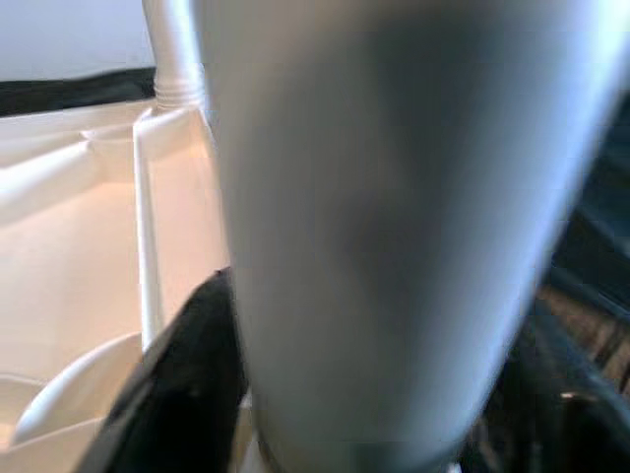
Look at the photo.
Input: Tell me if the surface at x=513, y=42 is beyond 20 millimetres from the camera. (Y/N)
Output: Y.
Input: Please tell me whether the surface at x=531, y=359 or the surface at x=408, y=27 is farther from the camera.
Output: The surface at x=531, y=359.
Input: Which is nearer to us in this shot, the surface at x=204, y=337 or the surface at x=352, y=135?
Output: The surface at x=352, y=135.
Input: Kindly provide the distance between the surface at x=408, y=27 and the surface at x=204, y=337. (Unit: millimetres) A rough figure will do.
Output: About 53 millimetres.
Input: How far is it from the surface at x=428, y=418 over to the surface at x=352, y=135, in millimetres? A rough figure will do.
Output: About 42 millimetres.
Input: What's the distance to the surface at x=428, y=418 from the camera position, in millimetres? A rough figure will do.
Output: About 58 millimetres.
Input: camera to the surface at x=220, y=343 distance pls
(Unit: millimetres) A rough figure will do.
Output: About 65 millimetres.
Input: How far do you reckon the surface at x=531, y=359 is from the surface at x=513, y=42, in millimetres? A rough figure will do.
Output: About 45 millimetres.
